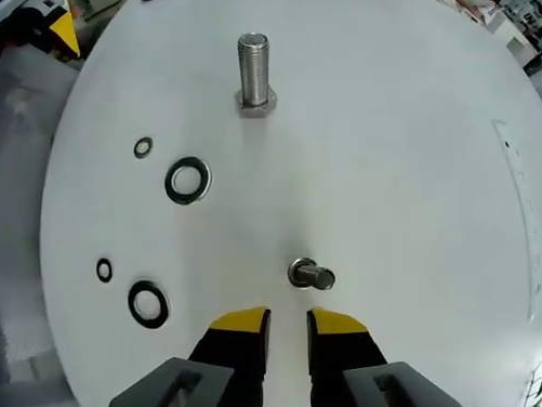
What's the depth to the point at (x=227, y=28)? No need to be exact.
=> 8 inches
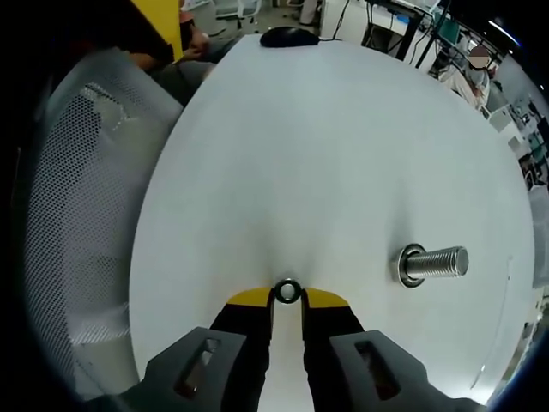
What's the depth to the white table @ (x=343, y=146)? No need to be exact.
=> 6 inches
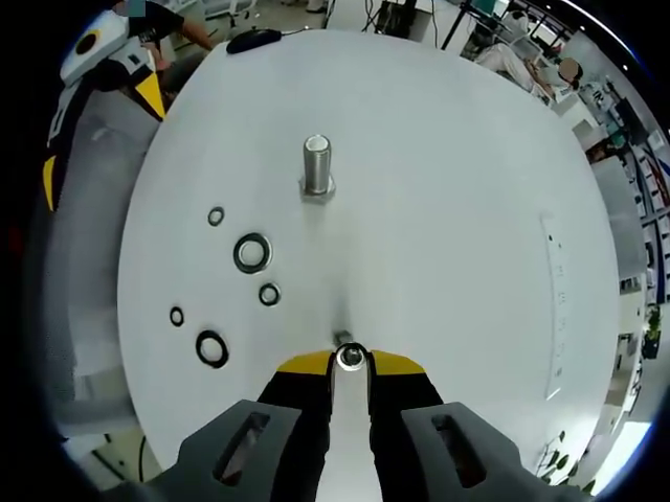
What's the depth to the large bolt @ (x=316, y=168)? No need to be exact.
=> 6 inches
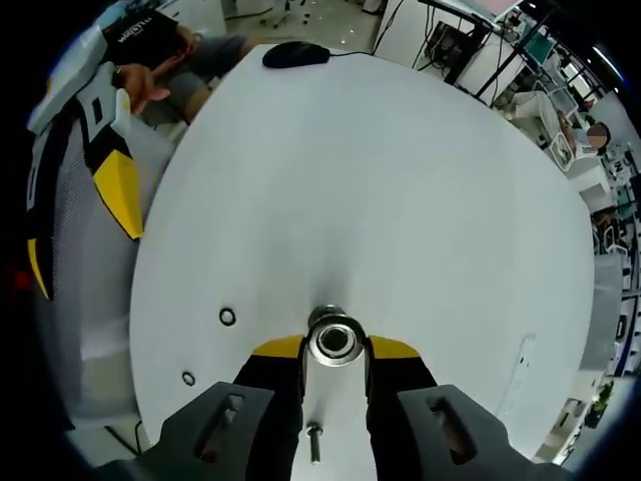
What's the depth to the large washer @ (x=336, y=338)? No need to be exact.
=> 5 inches
